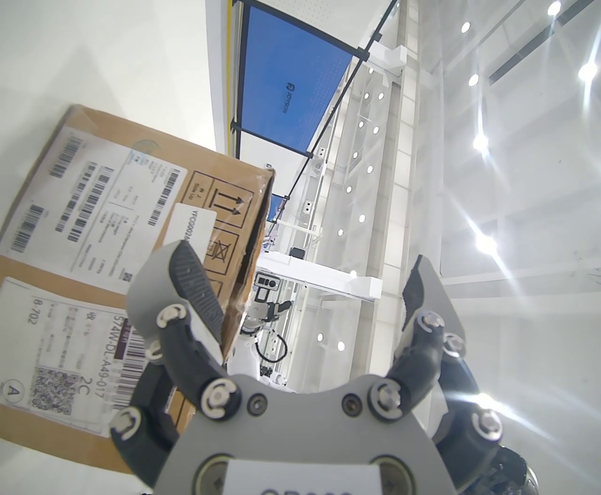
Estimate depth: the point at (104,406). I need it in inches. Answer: 4.7 in
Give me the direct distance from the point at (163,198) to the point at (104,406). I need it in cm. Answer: 13.1 cm
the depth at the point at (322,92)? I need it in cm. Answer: 221.6 cm
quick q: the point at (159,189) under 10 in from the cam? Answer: yes
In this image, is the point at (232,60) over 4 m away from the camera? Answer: no
